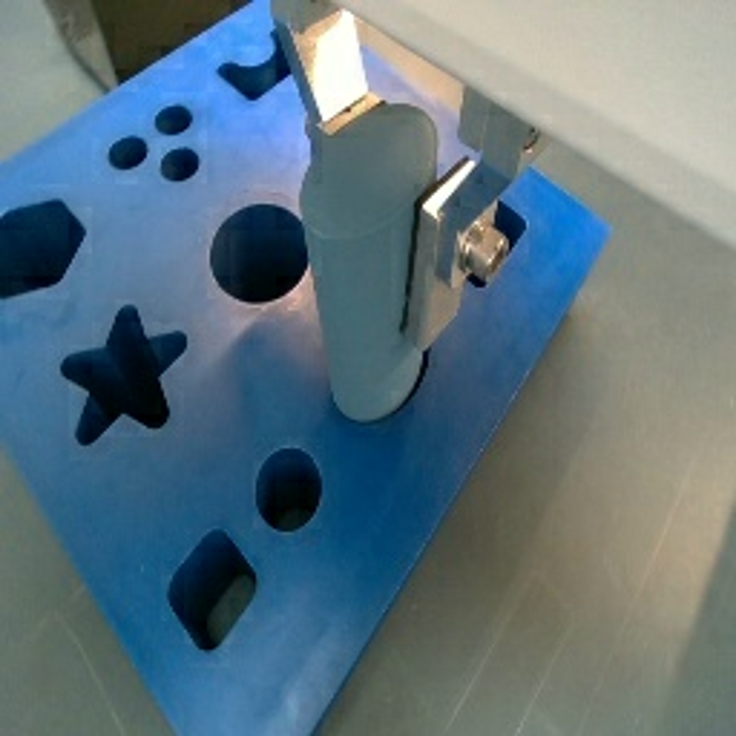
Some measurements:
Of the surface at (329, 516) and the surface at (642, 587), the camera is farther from the surface at (642, 587).
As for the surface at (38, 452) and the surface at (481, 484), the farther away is the surface at (481, 484).
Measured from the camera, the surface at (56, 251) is 217mm away.
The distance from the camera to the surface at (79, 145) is 214mm.
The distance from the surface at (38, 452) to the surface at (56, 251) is 98mm.
